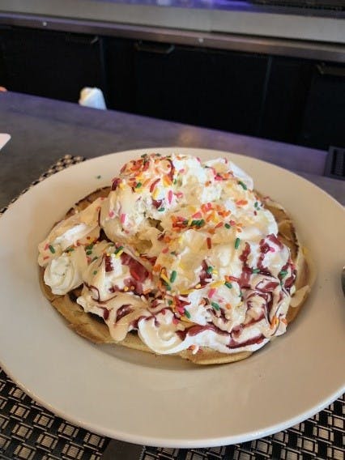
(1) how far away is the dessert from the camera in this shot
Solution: 447 mm.
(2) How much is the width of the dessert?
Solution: 185 mm.
